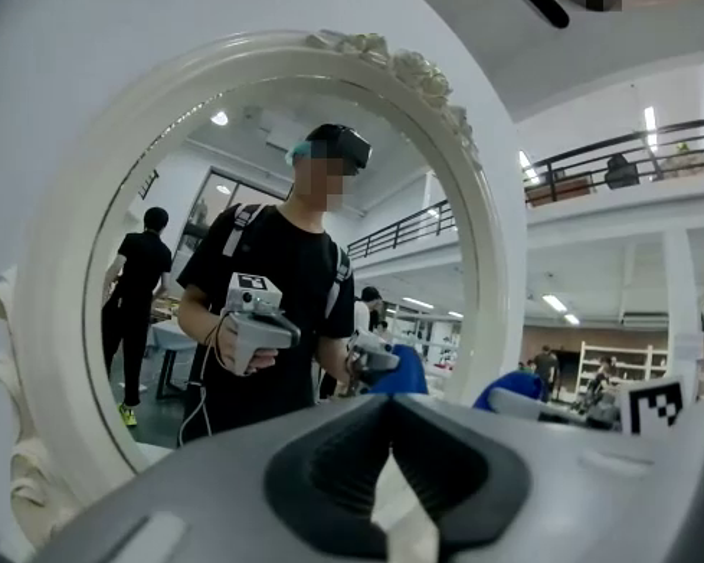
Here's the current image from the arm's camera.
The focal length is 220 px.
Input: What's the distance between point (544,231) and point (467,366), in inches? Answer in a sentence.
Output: Going straight from point (544,231) to point (467,366) covers 102.3 inches.
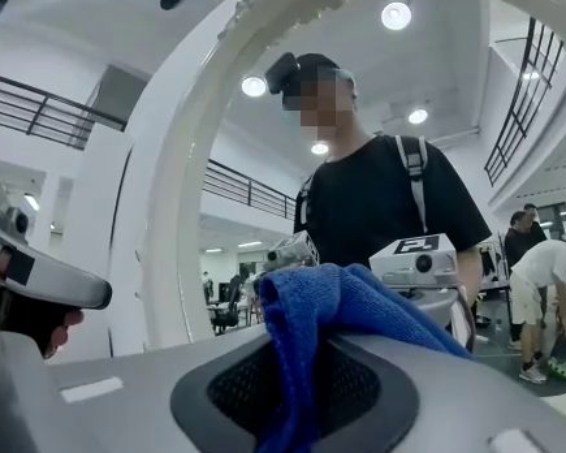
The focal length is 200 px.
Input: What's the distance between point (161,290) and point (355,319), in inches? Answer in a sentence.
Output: Going straight from point (161,290) to point (355,319) covers 9.5 inches.
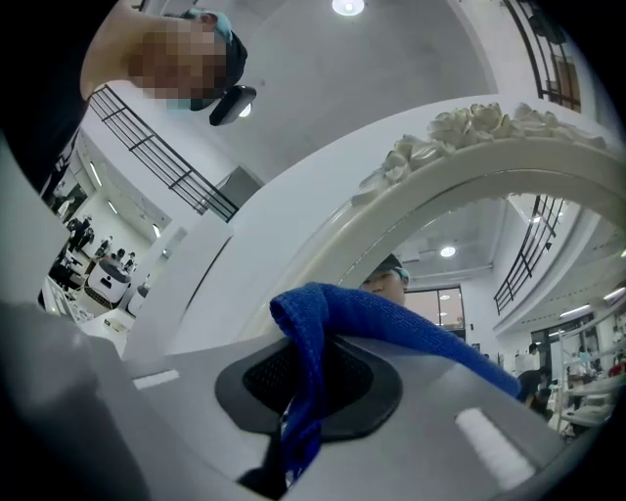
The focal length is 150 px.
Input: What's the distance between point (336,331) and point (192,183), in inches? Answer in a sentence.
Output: Going straight from point (336,331) to point (192,183) covers 167.9 inches.
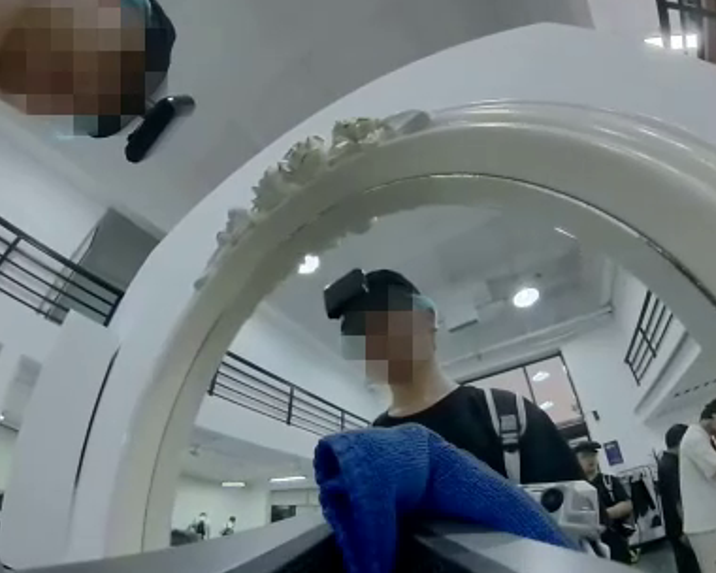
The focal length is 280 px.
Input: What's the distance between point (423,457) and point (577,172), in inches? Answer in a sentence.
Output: Going straight from point (423,457) to point (577,172) covers 5.9 inches.
